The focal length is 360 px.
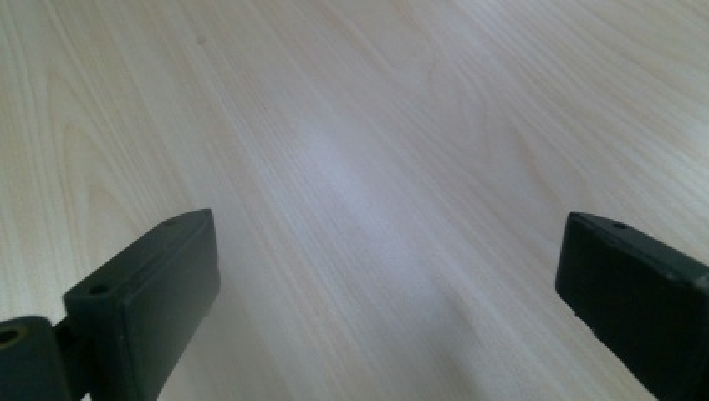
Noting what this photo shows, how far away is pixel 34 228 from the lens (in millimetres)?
162

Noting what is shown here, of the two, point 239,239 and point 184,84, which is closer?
point 239,239

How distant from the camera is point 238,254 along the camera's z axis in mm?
156

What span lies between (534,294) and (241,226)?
127mm

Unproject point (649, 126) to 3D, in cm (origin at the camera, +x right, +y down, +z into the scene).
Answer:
(14.8, -3.7, 18.0)

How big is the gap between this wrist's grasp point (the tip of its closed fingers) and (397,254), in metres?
0.047

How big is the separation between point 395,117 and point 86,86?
0.547 ft

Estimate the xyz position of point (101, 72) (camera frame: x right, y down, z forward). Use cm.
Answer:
(-13.9, -7.0, 19.8)

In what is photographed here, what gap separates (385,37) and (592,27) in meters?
0.120

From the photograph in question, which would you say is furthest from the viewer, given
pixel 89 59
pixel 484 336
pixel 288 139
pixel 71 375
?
pixel 89 59

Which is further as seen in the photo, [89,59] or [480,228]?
[89,59]

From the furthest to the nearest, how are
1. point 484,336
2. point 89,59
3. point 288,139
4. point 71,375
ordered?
point 89,59 → point 288,139 → point 484,336 → point 71,375

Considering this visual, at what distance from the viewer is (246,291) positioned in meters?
0.150

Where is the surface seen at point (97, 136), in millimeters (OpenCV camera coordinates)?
(-129, -32, 181)

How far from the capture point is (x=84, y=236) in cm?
16.0

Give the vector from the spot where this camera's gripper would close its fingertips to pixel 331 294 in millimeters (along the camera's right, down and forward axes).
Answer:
(-18, 32, 37)

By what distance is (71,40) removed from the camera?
0.208 m

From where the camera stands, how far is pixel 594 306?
8.2 cm

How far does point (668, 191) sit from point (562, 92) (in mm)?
67

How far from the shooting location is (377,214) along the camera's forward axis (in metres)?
0.163

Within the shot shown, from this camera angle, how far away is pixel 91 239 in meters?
0.160

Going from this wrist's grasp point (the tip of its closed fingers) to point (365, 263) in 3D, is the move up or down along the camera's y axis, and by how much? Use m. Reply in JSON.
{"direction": "down", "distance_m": 0.020}

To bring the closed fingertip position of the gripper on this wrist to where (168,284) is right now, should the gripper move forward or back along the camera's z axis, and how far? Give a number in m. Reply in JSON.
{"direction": "back", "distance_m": 0.041}

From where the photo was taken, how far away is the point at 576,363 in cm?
13.8

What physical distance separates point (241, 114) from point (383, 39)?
90mm

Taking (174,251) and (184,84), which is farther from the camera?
(184,84)

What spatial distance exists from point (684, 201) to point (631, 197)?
24mm
